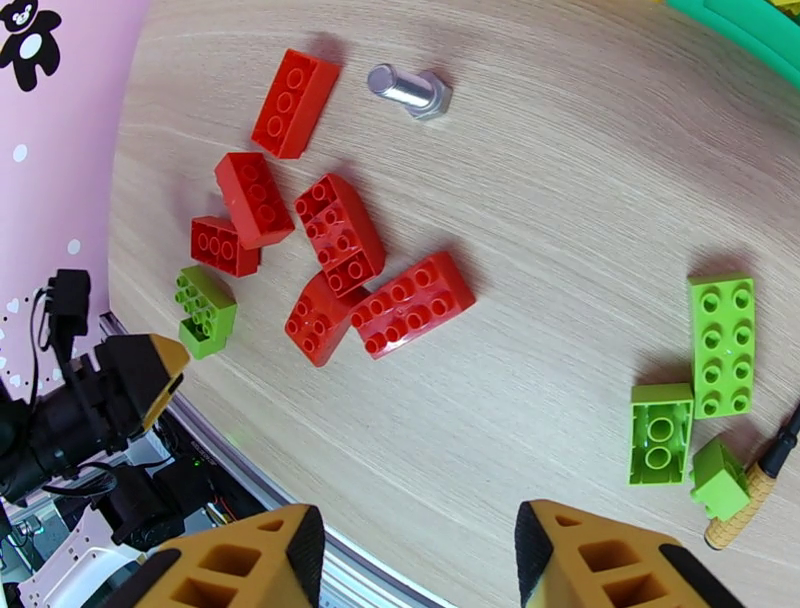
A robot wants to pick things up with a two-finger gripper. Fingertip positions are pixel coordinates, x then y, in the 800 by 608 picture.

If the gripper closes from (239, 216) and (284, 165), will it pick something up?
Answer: Yes

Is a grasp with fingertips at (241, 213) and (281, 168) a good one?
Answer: Yes

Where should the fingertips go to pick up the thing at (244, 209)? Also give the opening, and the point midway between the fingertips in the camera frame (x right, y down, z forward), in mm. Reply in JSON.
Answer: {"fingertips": [[243, 147], [278, 258]], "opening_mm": 86, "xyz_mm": [-104, -77, 263]}

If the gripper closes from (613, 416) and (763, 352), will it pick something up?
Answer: Yes

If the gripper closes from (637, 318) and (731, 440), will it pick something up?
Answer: No

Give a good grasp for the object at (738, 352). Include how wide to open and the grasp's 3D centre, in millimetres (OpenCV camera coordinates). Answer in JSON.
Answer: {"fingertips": [[609, 385], [765, 370]], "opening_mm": 86, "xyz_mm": [132, 31, 166]}

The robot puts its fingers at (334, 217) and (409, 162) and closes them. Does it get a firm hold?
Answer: No

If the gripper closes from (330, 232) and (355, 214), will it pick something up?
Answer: No

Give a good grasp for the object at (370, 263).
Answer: [[314, 257], [385, 209]]

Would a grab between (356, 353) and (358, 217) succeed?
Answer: No

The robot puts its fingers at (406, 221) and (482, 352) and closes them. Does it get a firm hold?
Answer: Yes

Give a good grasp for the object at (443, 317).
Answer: [[409, 249], [418, 356]]

